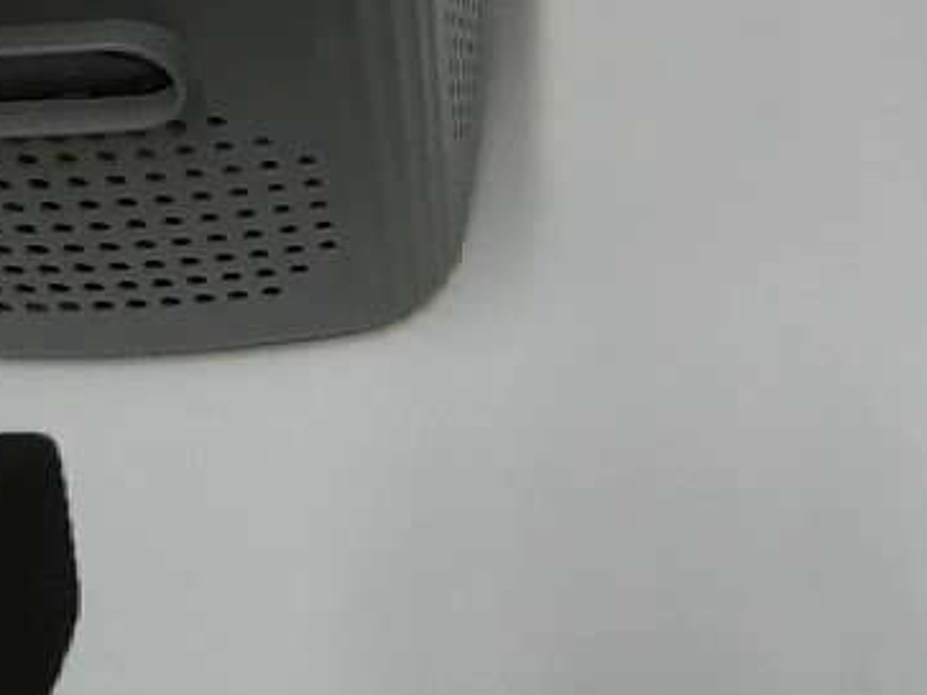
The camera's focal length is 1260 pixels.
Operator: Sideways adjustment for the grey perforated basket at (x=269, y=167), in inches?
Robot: It's 3.2 in to the left.
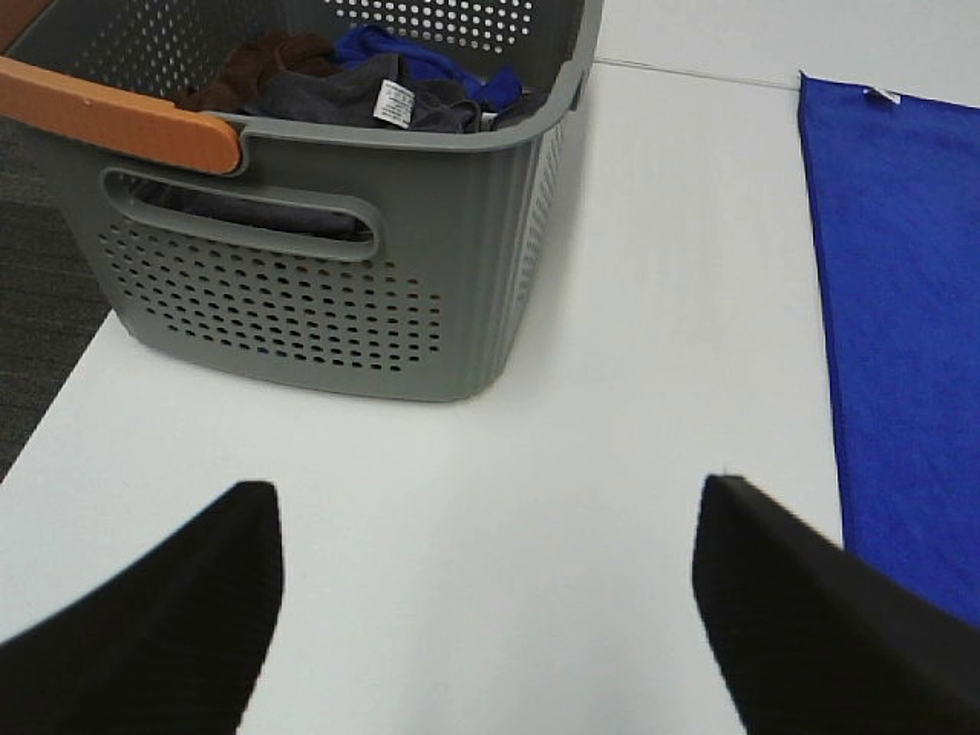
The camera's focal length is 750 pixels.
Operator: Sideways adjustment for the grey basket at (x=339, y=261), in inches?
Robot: It's 2.4 in to the left.
